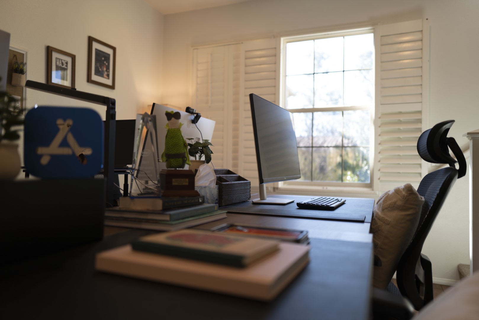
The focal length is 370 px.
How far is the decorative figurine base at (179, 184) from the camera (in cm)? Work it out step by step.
Edge pixels: (159, 182), (194, 182)
True size ≈ 10.7 cm
Size in pixels = 194 - 159 = 35 px
Distance = focal length · true size / size in pixels = 370 · 10.7 / 35 = 113.1 cm
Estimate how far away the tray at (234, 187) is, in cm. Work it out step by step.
Edge pixels: (225, 168), (225, 205)
True size ≈ 17.2 cm
Size in pixels = 205 - 168 = 37 px
Distance = focal length · true size / size in pixels = 370 · 17.2 / 37 = 172.0 cm
